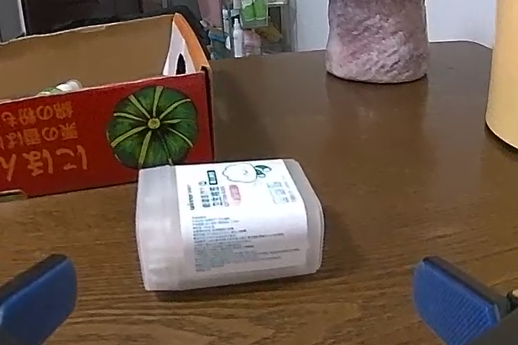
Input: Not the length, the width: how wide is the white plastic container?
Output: About 8.0 cm.
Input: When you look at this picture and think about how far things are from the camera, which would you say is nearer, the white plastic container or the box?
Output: The white plastic container.
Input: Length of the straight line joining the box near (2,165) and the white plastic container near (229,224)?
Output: About 17.4 cm.
